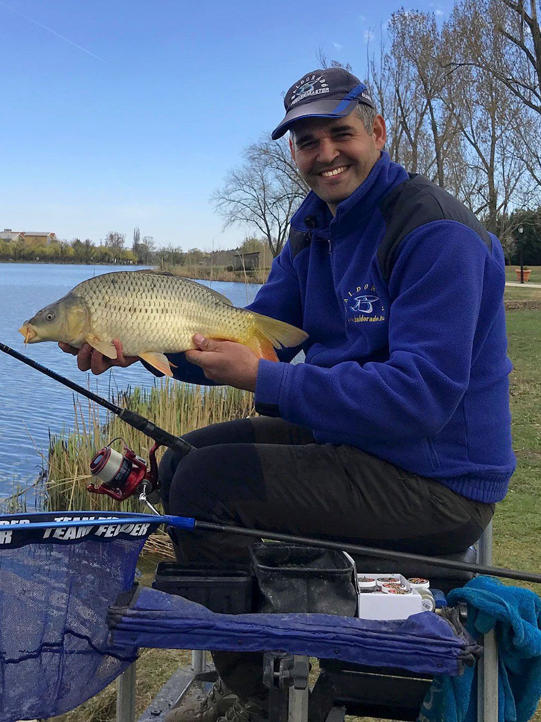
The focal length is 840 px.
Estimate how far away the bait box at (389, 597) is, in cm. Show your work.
Endpoints: (358, 597), (421, 597)
Actual span ≈ 12.7 cm
Apparent span = 421 - 358 = 63 px
Distance = focal length · actual span / apparent span = 840 · 12.7 / 63 = 169.3 cm
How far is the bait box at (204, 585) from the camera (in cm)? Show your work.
Endpoints: (152, 584), (256, 591)
Actual span ≈ 22.1 cm
Apparent span = √((256 - 152)² + (591 - 584)²) = 104 px
Distance = focal length · actual span / apparent span = 840 · 22.1 / 104 = 178.5 cm
